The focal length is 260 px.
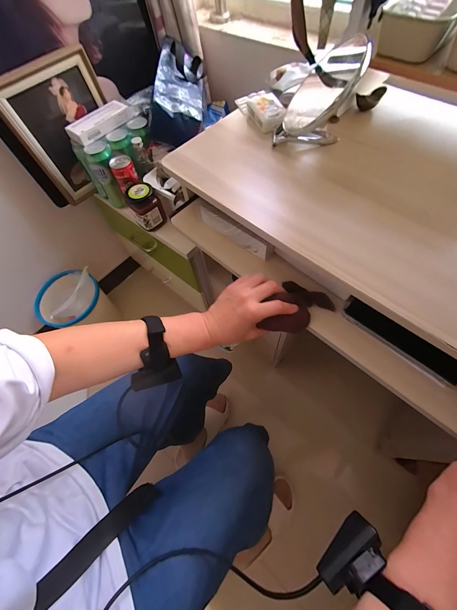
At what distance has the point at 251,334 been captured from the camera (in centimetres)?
38.7

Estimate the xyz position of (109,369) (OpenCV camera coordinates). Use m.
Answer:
(-0.145, 0.078, 0.315)

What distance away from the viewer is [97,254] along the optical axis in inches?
40.49

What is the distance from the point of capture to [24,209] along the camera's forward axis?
783mm

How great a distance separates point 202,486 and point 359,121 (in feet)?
2.455

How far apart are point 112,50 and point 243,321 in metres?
1.290

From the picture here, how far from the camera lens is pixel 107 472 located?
42.7 centimetres

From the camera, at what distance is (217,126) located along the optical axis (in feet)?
1.732

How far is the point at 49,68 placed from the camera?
0.628 metres

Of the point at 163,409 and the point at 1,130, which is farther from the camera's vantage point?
the point at 1,130

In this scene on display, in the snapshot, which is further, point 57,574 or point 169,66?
point 169,66

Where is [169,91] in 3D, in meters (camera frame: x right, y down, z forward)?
(-0.149, -0.537, 0.647)

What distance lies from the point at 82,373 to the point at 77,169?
73.6 centimetres

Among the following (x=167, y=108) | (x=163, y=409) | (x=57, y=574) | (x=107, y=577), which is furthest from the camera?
(x=167, y=108)

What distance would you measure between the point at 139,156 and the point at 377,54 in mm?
552

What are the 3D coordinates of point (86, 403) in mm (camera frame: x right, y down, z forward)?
(-265, 183, 479)

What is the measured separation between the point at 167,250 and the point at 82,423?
1.981ft

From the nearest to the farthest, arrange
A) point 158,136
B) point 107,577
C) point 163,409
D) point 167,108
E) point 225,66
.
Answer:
point 107,577, point 163,409, point 167,108, point 158,136, point 225,66

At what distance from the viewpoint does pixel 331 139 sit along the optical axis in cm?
47.6

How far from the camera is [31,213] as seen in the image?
794 millimetres

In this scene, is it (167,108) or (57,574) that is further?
(167,108)

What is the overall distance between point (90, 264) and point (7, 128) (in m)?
0.484

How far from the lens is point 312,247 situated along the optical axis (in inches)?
14.44
